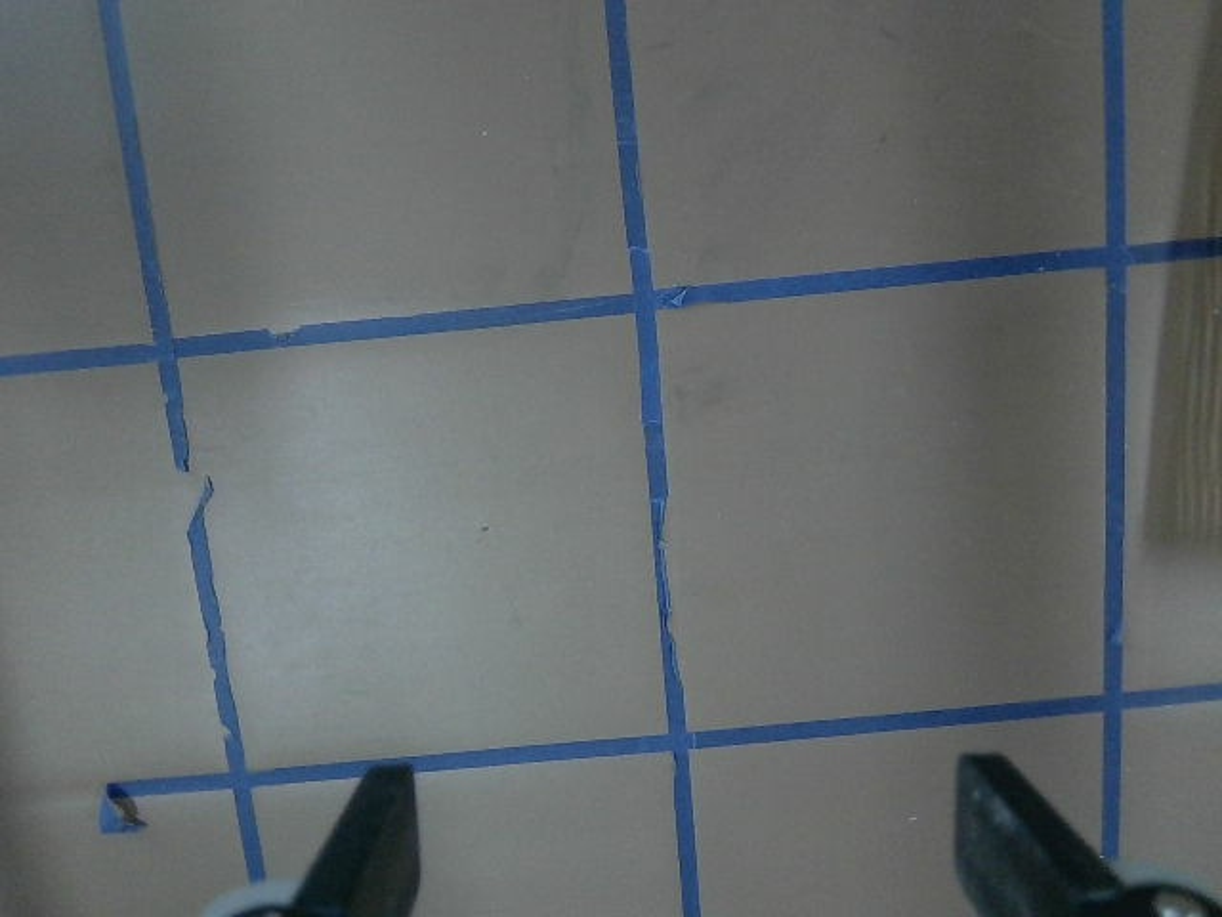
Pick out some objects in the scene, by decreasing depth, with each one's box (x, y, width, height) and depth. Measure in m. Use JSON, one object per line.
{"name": "blue tape", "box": [107, 772, 128, 27], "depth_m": 0.491}
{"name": "blue tape", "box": [1102, 0, 28, 860], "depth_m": 0.487}
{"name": "blue tape", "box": [1123, 682, 99, 27], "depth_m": 0.484}
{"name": "blue tape", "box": [0, 344, 158, 34], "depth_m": 0.447}
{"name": "blue tape", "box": [176, 294, 458, 65], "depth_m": 0.445}
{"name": "blue tape", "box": [603, 0, 98, 917], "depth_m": 0.444}
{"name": "blue tape", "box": [659, 248, 448, 61], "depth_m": 0.442}
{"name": "blue tape", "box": [1128, 237, 94, 27], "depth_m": 0.441}

